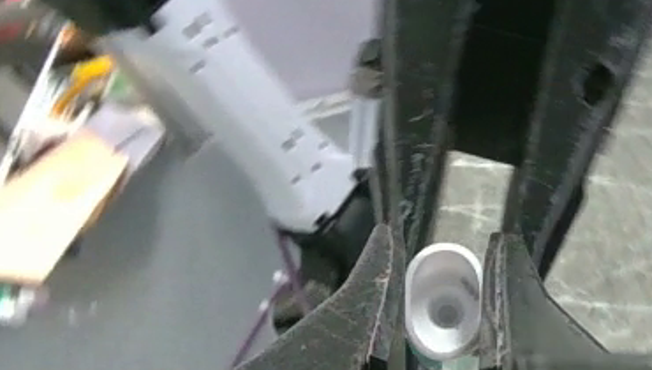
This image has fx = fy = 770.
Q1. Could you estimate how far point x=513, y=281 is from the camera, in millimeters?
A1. 112 mm, roughly.

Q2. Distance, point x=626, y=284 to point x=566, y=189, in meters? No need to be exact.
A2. Around 0.50 m.

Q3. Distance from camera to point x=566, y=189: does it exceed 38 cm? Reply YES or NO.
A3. NO

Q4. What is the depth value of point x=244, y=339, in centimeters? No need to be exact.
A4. It's roughly 75 cm from the lens.

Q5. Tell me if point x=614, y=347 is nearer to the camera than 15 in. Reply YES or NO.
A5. NO

